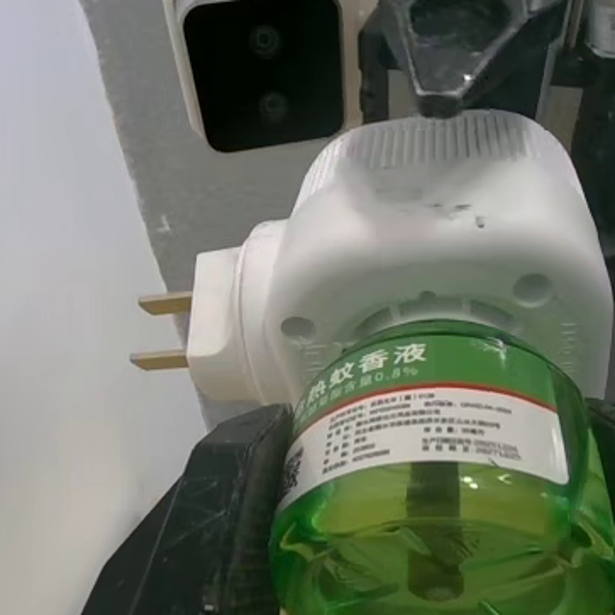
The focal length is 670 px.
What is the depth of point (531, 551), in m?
0.07
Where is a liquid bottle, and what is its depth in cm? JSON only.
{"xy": [443, 534], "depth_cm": 6.8}
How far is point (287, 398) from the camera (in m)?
0.11
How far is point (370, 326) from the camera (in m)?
0.10
